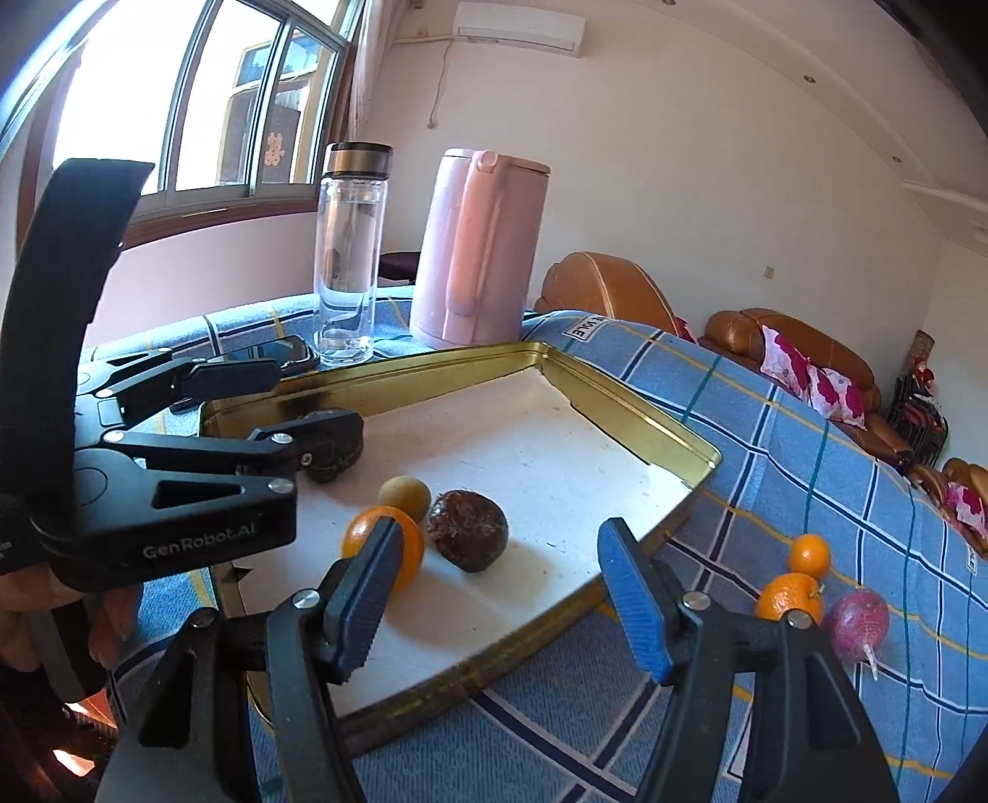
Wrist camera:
**Question:** What's the depth to the tray, in inches?
**Answer:** 6.3 inches.

**Question:** Need depth of the orange near (413, 542) from the camera. I need it in inches.
**Answer:** 6.1 inches.

**Question:** Any idea how wide the dark fruit near (468, 528) is, in inches?
**Answer:** 1.6 inches.

**Question:** Can you see whether the dark fruit near (468, 528) or the pink kettle is farther from the camera?
**Answer:** The pink kettle.

